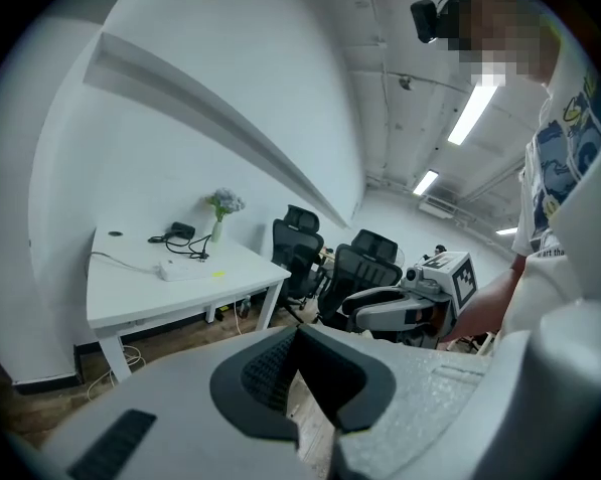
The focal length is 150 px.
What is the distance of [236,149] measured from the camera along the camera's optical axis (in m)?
0.916

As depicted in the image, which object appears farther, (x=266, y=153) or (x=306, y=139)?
(x=306, y=139)

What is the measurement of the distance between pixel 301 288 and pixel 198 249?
992 mm

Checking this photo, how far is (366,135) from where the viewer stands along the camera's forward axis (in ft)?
9.253

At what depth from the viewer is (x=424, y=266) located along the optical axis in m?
0.202

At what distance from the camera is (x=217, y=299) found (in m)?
0.426

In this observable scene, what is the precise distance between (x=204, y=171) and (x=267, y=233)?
2.876 ft

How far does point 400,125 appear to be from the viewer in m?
2.293

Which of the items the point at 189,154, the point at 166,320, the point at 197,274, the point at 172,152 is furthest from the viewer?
the point at 166,320

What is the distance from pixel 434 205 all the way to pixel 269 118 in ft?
17.472

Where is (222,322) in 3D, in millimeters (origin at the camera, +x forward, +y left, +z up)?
(1182, 704, -747)

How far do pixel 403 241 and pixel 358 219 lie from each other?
170.3 centimetres

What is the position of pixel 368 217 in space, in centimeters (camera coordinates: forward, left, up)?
(512.4, -242.7, 79.9)

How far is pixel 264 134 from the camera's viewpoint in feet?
2.865

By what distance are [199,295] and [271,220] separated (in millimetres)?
1230

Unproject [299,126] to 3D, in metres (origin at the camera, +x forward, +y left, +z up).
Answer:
(1.234, 0.007, 1.059)

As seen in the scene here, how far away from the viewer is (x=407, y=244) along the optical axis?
179.25 inches

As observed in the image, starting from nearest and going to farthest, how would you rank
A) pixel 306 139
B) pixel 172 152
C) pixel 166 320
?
pixel 172 152 → pixel 166 320 → pixel 306 139

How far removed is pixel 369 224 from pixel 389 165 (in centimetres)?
206.3

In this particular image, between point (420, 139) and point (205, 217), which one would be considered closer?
point (205, 217)

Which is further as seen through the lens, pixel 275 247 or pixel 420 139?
pixel 420 139

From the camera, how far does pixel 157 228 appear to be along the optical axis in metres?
0.648

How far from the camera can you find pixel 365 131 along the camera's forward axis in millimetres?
2715
